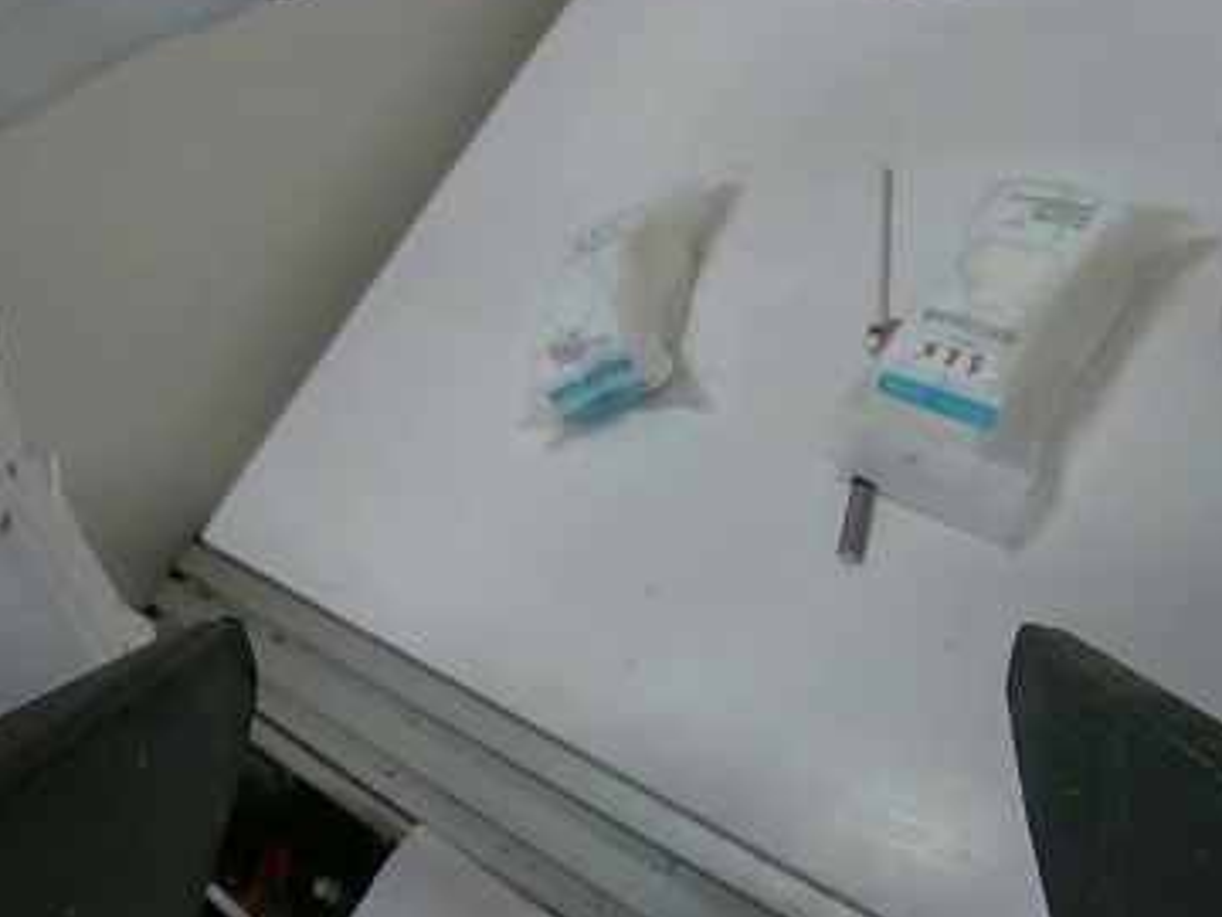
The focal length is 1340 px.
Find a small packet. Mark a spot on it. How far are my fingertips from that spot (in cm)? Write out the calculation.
Where the fingertips would meet: pixel (622, 658), depth: about 14.9 cm
Small packet: pixel (952, 426), depth: about 56.7 cm
Forward = object depth - fingertip depth = 56.7 - 14.9 = 41.8 cm
Right of the fingertips: about 12.3 cm
Down from the fingertips: about -4.5 cm
Total distance = sqrt(forward^2 + right^2 + down^2) = sqrt(41.8^2 + 12.3^2 + (-4.5)^2) = 43.8 cm
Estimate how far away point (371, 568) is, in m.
0.782
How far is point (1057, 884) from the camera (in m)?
0.130
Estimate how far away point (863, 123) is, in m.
0.745
